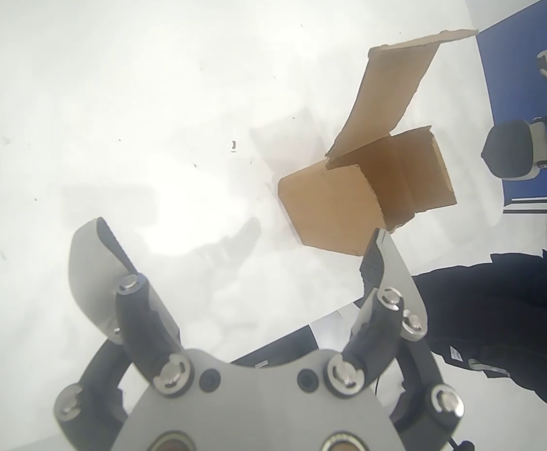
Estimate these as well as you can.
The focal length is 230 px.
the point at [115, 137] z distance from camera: 0.186 m.
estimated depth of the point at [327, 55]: 0.270 m.
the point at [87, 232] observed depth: 0.078 m.
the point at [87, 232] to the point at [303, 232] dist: 0.193 m.
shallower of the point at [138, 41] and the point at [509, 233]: The point at [138, 41].
